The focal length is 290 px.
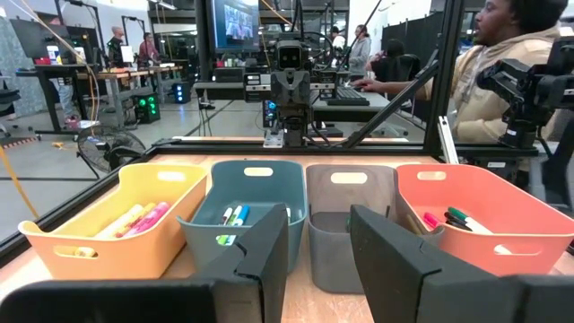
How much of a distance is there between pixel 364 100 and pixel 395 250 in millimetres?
1175

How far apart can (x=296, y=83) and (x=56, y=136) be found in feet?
13.596

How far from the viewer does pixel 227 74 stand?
1.105 metres

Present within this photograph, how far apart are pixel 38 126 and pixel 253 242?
4732 millimetres

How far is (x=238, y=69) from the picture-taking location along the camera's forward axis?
43.12 inches

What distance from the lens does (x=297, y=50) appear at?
1.832 feet

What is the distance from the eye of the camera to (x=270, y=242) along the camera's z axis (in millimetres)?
74

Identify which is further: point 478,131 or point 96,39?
point 96,39

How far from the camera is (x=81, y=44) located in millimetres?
3291

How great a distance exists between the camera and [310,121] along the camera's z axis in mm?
754

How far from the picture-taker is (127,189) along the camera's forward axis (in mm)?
457

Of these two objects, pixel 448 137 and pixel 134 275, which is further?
pixel 448 137

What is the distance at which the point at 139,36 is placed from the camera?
4.070 metres

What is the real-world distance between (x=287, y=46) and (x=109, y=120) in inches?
142.15

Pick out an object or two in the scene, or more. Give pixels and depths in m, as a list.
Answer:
- screen (239, 21): 1.230 m

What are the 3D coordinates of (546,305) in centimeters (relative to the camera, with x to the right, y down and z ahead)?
(3.2, 1.7, 3.5)

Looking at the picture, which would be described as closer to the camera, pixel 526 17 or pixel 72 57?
pixel 526 17

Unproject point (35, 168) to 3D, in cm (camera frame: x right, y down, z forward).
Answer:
(-234.0, 3.6, 264.6)
